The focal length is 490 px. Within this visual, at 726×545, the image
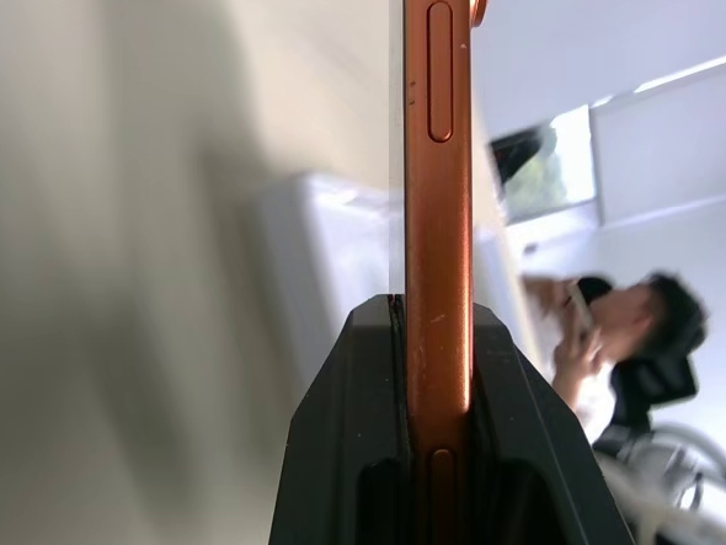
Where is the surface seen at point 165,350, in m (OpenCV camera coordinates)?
(-0.047, 0.019, 0.117)

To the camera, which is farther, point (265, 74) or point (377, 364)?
point (265, 74)

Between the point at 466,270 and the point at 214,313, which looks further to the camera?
the point at 214,313

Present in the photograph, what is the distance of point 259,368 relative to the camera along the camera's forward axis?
14.7 centimetres

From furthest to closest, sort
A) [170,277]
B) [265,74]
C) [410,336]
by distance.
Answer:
[265,74]
[170,277]
[410,336]

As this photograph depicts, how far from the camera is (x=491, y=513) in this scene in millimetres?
56

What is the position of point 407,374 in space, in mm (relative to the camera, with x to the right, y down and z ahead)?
(6, 13, 64)

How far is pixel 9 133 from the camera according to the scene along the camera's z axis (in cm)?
9.4

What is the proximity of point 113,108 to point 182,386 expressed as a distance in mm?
71

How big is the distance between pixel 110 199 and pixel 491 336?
91mm

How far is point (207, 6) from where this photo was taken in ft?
0.547

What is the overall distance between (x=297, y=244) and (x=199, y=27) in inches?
3.13

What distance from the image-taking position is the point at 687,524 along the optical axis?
20.1 cm

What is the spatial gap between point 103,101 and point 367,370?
98mm

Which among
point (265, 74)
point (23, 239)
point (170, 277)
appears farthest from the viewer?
point (265, 74)

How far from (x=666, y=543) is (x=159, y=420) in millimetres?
208

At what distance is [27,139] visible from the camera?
0.097 metres

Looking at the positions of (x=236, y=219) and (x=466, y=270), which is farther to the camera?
(x=236, y=219)

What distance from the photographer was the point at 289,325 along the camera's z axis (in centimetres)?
16.5

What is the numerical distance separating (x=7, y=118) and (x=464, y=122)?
3.49 inches

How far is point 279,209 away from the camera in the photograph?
0.176 m

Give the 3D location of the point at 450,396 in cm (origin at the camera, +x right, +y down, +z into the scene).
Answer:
(1.1, 1.6, 6.3)

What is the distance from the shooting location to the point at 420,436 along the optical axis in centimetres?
6.3
